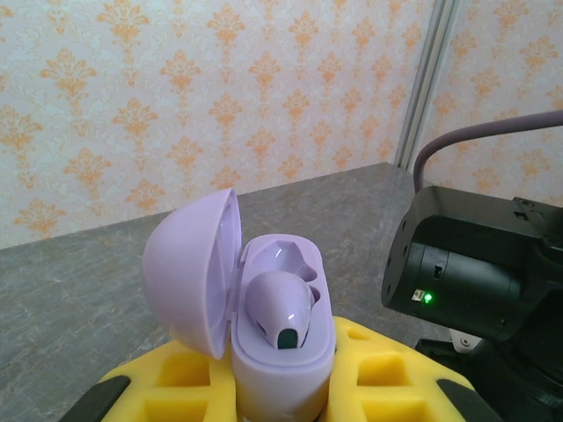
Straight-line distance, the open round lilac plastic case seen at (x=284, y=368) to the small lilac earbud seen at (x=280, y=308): 0.01m.
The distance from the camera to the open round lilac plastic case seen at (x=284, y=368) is 0.06m.
